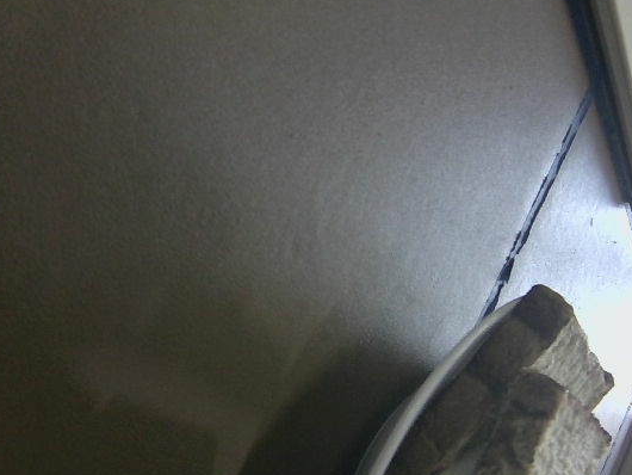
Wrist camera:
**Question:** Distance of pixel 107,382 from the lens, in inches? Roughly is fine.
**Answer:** 5in

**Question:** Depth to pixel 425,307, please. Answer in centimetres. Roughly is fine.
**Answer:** 22cm

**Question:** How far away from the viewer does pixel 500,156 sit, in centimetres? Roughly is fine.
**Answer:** 23cm

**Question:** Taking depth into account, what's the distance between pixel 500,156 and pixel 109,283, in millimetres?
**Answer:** 168mm

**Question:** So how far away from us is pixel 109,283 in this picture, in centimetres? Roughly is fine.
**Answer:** 12cm

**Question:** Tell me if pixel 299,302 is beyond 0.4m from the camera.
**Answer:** No

